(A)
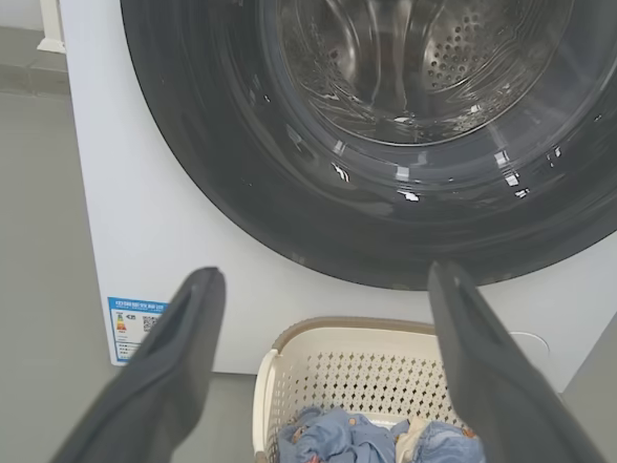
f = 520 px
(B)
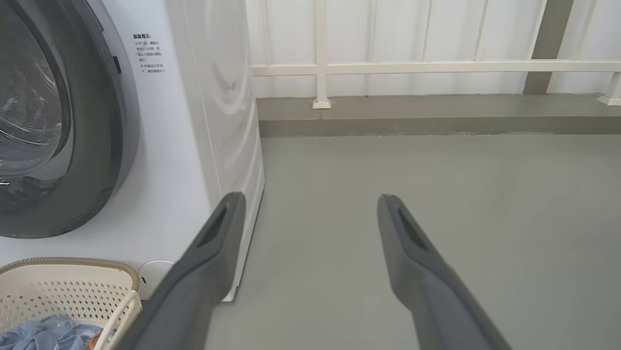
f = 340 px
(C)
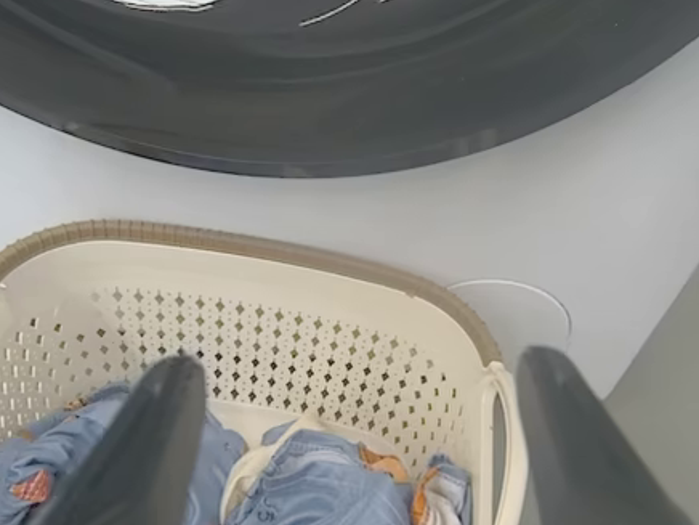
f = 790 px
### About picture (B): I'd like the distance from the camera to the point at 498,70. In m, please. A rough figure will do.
1.20 m

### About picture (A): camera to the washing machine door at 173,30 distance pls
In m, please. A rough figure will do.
0.37 m

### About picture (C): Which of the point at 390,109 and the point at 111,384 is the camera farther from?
The point at 111,384

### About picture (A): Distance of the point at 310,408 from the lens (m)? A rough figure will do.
0.61 m

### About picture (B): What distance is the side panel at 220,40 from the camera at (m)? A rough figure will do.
0.52 m

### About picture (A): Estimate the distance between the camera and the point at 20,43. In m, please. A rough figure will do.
1.24 m

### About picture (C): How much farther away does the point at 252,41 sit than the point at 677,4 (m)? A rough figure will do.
0.05 m

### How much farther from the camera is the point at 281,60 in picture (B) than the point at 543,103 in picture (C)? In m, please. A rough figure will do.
0.91 m

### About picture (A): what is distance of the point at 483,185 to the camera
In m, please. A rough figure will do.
0.47 m

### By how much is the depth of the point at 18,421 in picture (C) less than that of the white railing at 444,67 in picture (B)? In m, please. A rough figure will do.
0.72 m

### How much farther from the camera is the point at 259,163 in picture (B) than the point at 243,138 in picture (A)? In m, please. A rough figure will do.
0.44 m

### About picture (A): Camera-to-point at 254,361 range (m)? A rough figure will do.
0.62 m

